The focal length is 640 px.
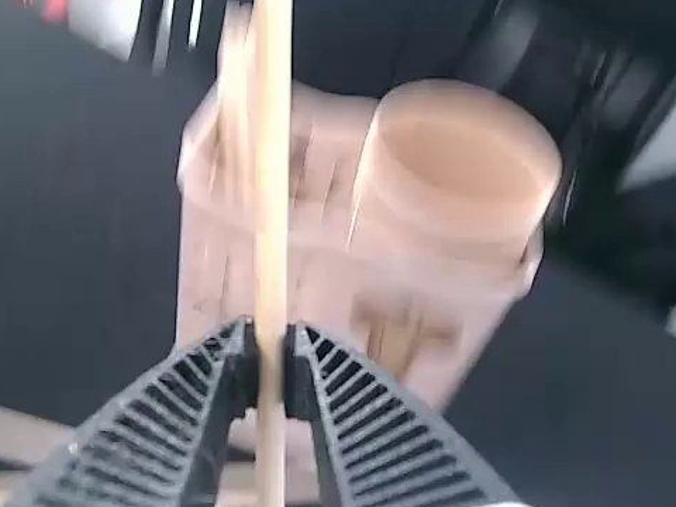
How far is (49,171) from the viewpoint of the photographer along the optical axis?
0.449 m

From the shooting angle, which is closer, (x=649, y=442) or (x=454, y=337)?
(x=454, y=337)

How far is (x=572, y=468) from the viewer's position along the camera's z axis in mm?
382

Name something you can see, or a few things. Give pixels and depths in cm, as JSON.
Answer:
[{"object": "chopstick", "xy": [273, 107], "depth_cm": 11.3}]

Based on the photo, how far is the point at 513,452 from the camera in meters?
0.381

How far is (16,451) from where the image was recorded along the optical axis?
317mm

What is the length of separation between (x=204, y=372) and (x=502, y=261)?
18.5cm

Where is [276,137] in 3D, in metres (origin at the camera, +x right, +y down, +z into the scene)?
(-0.011, -0.021, 0.114)

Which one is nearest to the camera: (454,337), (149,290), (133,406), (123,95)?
(133,406)

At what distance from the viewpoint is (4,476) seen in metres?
0.309

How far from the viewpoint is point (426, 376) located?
318 mm

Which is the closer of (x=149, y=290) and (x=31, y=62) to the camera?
(x=149, y=290)

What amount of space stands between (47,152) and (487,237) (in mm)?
344

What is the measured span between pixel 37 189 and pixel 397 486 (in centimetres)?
41.6

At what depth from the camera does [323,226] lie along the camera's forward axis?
0.264 meters

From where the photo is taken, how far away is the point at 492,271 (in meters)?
0.273

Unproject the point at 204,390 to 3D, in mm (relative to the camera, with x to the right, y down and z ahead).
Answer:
(-22, 23, 108)

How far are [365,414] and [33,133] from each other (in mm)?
454
